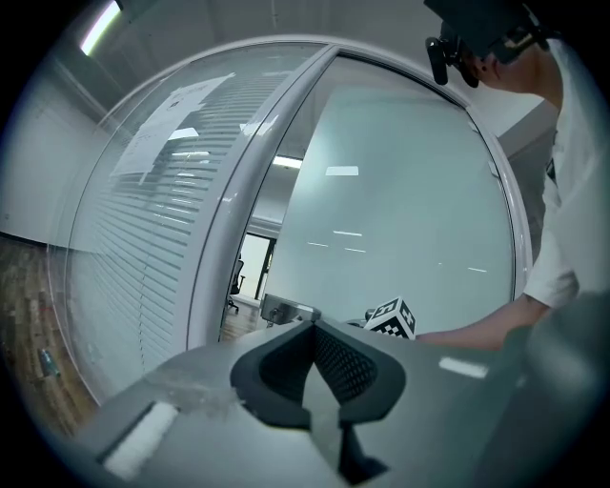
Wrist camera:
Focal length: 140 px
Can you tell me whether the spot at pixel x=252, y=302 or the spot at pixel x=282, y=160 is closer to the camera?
The spot at pixel x=282, y=160

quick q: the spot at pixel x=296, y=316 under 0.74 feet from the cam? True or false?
False

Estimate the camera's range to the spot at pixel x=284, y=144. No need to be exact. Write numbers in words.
Eight feet

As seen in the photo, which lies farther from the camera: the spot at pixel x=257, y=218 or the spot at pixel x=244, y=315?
The spot at pixel x=257, y=218

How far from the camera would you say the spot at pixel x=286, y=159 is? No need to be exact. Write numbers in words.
Seven feet

